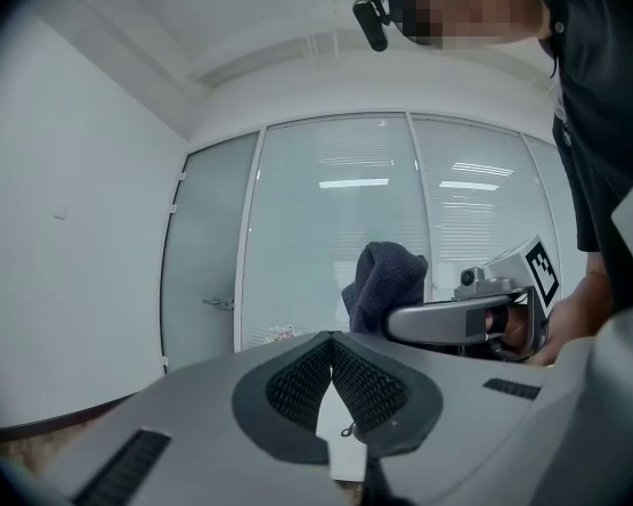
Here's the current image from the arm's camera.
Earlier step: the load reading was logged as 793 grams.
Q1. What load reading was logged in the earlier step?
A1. 793 grams

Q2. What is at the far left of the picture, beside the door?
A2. A plain white wall

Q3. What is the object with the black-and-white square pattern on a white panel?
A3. It is a printed square marker attached to a hand-held gripper device.

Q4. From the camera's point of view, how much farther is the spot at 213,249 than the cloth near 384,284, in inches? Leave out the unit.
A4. 40.7

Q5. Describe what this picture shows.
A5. A wide-angle gripper camera view shows a person in dark clothing using a hand-held gripper device with a dark grey cloth at its end, in a white room with frosted glass panels and a door.

